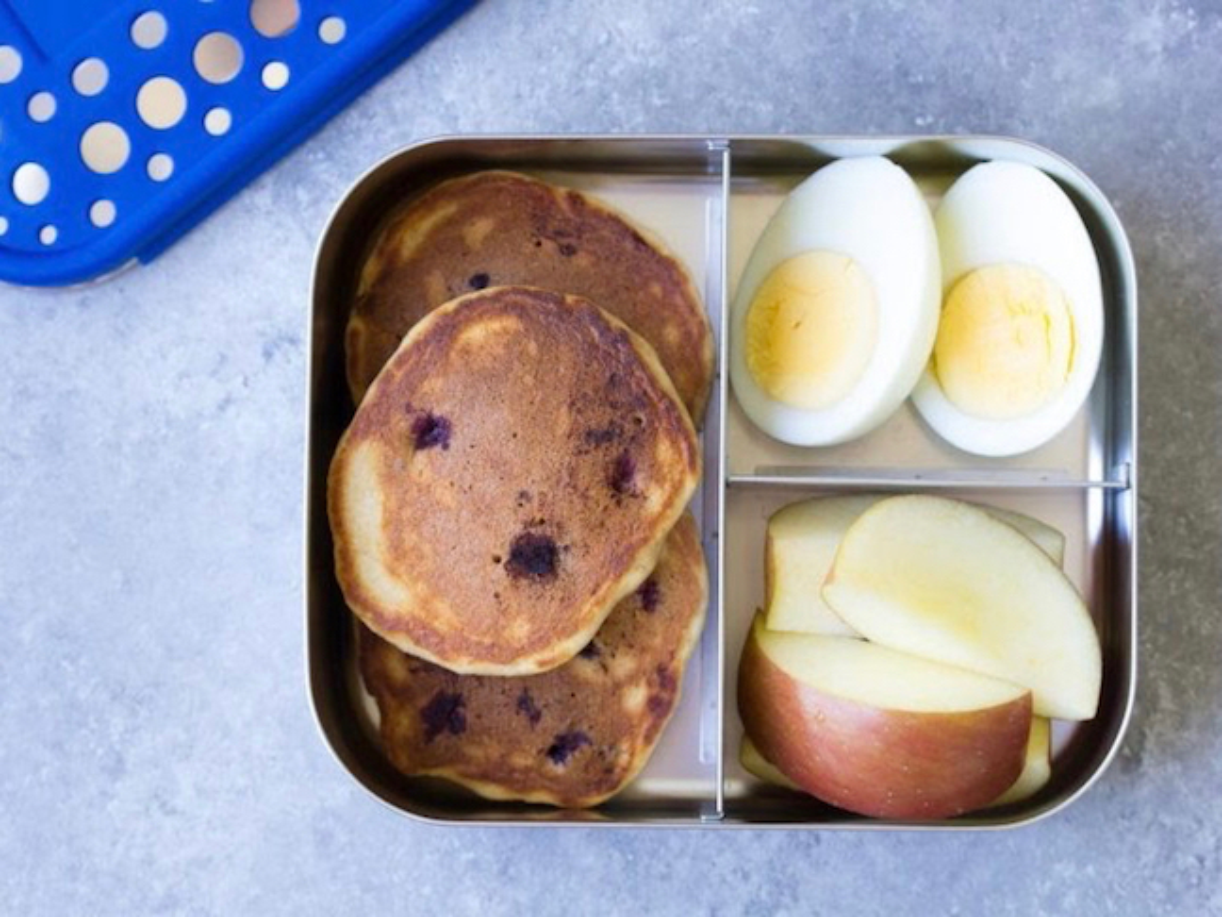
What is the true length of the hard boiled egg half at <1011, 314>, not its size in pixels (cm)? It's 5.6 cm long.
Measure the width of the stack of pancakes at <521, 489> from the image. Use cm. Something like 7.1 cm.
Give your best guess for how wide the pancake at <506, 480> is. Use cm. Somewhere near 7.5 cm.
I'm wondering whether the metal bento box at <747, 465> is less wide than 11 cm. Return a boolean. false
